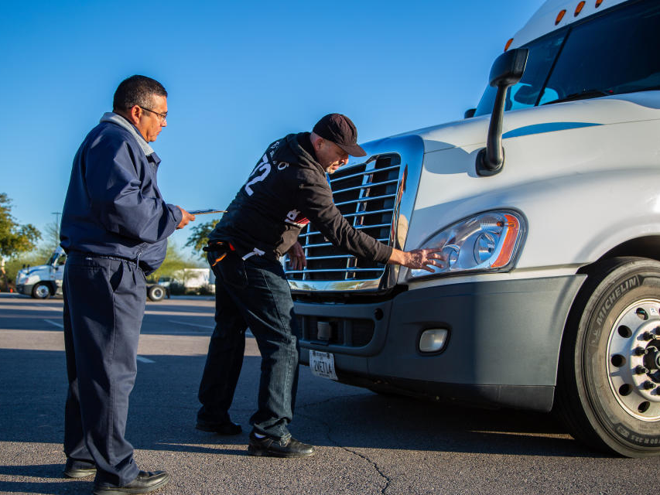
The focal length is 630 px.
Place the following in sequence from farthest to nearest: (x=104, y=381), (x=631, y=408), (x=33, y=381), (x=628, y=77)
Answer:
(x=33, y=381), (x=628, y=77), (x=631, y=408), (x=104, y=381)

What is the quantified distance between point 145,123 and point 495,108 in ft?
5.96

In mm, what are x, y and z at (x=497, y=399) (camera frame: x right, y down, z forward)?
(827, 749, 3121)

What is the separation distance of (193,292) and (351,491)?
47829mm

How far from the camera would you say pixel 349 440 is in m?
3.75

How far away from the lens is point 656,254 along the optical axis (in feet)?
12.2

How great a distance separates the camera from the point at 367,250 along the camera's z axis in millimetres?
3293

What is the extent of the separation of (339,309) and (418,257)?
2.15ft

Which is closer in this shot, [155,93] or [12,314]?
[155,93]

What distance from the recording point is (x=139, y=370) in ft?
21.2

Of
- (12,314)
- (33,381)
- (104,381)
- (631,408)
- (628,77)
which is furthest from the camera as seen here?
(12,314)

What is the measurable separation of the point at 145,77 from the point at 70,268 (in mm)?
992

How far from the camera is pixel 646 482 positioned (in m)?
2.95

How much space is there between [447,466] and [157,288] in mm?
27791

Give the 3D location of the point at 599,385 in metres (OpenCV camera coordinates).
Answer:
(1.35, 0.69, 3.18)

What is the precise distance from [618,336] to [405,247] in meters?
1.18

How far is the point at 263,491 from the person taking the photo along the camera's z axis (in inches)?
111

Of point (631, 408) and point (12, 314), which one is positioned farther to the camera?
point (12, 314)

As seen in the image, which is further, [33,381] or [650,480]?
[33,381]

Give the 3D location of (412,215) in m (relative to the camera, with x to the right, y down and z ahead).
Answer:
(0.46, -0.18, 3.48)

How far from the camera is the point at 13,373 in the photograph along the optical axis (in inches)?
239

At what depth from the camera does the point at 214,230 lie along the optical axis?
11.9 feet

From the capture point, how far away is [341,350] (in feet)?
11.9
